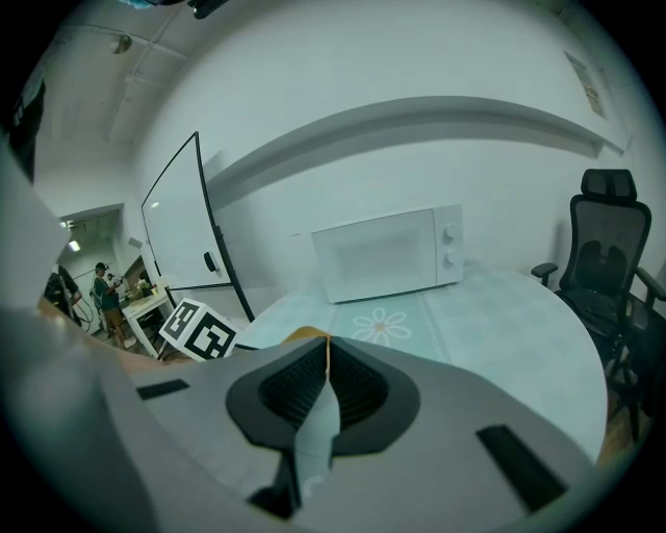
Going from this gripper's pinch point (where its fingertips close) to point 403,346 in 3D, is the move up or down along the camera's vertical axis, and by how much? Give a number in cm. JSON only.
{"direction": "down", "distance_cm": 12.5}

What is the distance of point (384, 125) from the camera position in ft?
2.010

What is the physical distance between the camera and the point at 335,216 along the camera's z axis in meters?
0.829

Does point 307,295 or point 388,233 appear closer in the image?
point 388,233

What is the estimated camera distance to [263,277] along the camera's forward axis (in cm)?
109.8

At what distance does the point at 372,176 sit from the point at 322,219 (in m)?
0.347

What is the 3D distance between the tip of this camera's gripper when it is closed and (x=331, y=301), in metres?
0.417

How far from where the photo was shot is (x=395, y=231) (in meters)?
0.412

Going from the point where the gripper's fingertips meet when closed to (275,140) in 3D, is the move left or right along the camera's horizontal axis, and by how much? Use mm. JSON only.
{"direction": "left", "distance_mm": 272}

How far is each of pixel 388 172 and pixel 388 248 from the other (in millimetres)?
498

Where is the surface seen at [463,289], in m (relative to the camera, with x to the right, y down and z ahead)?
(0.403, 0.082, 0.399)

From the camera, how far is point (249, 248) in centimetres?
104.6

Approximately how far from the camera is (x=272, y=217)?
0.923 metres

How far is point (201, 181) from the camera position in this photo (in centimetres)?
62.6

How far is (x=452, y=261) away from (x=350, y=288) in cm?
32.7

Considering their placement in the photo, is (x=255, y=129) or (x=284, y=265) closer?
(x=255, y=129)

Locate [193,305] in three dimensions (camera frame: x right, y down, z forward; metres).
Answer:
(-0.186, 0.056, 0.164)

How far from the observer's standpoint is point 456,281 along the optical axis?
1.450ft

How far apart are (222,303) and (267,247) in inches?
35.21

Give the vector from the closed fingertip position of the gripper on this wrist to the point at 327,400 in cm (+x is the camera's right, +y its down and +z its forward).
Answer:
(-0.3, 18.9, 11.9)

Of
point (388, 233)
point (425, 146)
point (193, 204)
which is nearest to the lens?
point (388, 233)

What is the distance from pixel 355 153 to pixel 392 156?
18.7 centimetres

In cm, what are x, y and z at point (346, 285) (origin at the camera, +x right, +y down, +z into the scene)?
(4.1, 7.0, 49.0)

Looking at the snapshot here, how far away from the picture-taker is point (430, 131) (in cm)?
56.6

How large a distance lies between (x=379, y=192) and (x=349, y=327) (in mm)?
654

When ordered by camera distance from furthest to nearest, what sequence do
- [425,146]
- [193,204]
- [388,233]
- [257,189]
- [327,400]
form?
1. [257,189]
2. [193,204]
3. [425,146]
4. [388,233]
5. [327,400]
